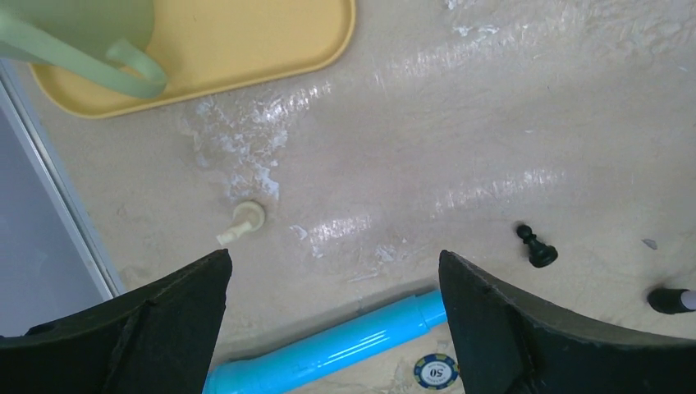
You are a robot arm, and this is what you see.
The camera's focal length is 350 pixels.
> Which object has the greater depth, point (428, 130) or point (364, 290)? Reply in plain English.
The farther one is point (364, 290).
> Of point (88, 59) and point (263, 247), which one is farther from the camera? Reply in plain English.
Point (263, 247) lies farther out.
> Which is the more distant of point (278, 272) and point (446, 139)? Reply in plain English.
I'd go with point (278, 272).
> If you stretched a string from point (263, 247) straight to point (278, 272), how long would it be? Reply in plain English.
Looks like 0.025 m.
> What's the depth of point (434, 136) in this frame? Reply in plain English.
Its depth is about 0.253 m.
